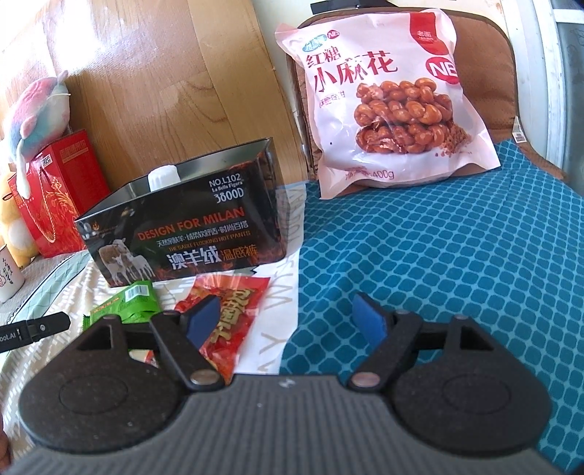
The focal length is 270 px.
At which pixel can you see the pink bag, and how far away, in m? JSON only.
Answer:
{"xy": [386, 98], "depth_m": 0.236}

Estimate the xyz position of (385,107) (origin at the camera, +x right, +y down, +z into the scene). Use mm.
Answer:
(102, -127, 239)

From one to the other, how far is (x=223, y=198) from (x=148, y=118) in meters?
0.299

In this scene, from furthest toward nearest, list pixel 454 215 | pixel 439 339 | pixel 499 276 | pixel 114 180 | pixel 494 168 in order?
1. pixel 114 180
2. pixel 494 168
3. pixel 454 215
4. pixel 499 276
5. pixel 439 339

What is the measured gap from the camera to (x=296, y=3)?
282 millimetres

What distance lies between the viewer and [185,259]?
22.8cm

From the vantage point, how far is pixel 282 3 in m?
0.283

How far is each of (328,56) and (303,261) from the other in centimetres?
23.6

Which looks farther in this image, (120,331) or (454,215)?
(454,215)

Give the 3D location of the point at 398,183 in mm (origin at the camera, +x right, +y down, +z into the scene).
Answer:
(116, -52, 256)

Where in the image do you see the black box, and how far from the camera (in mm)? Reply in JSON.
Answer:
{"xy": [189, 237], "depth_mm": 216}

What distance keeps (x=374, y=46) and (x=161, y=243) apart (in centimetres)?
30.1

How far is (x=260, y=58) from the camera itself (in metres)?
0.315

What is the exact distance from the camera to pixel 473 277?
142mm

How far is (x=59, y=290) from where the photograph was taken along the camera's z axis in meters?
0.280

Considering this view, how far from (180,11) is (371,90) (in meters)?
0.300

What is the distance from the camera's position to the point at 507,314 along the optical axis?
0.364ft

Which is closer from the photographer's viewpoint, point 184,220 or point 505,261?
point 505,261

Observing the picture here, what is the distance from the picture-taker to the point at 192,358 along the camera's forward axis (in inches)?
2.52
